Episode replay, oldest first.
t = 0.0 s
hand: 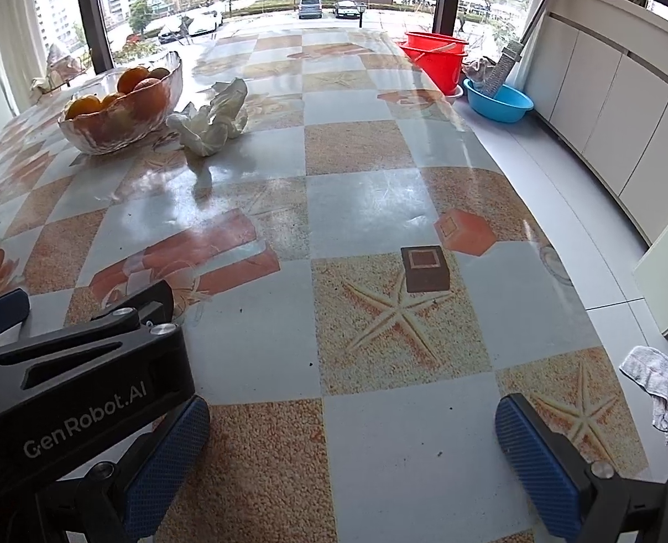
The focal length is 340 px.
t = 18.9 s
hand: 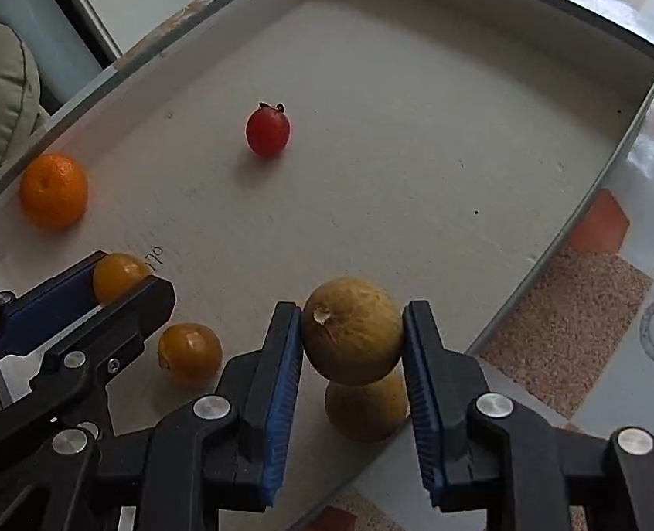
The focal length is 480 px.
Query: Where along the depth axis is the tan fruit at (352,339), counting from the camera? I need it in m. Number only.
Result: 0.107
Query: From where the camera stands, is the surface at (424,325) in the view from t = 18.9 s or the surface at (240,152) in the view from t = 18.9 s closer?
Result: surface at (424,325) in the view from t = 18.9 s
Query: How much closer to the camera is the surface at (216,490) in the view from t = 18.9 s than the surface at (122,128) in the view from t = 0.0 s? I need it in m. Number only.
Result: 0.143
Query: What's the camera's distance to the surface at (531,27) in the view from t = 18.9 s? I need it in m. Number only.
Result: 0.196
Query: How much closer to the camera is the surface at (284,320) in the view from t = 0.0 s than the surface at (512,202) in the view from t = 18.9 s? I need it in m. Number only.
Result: 0.041
